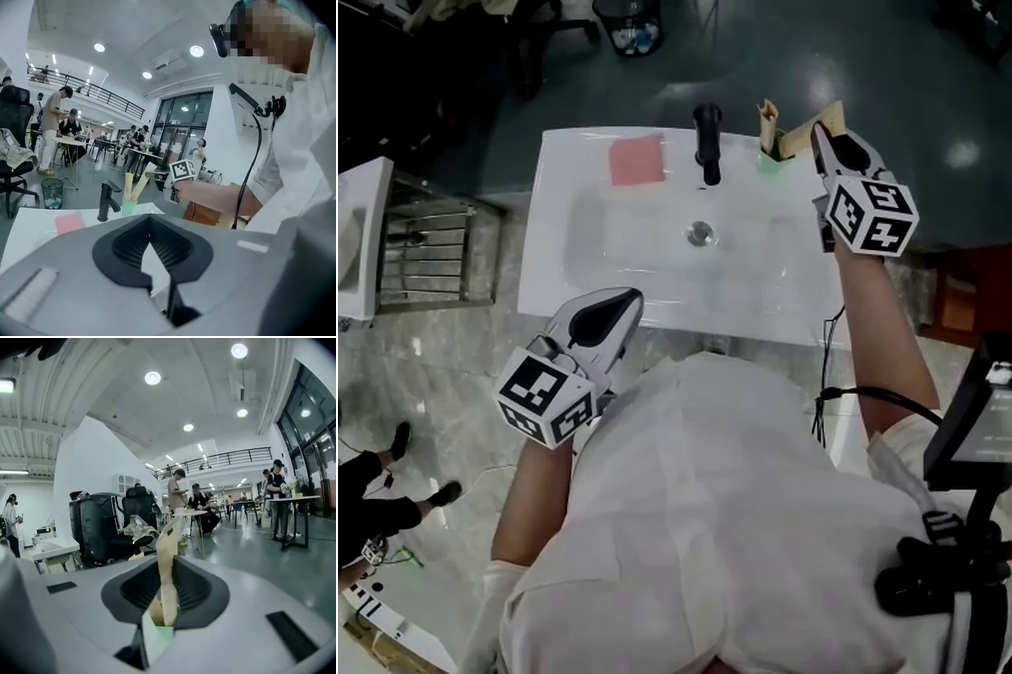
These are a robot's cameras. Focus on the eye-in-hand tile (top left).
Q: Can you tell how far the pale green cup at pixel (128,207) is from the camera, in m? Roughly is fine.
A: 0.42
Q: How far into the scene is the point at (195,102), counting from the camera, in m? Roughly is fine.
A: 4.43
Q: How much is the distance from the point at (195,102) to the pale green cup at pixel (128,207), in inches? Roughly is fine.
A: 218
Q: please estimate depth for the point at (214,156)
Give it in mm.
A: 3542
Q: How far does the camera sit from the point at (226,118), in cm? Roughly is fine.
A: 330
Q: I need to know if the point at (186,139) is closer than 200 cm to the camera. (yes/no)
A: No
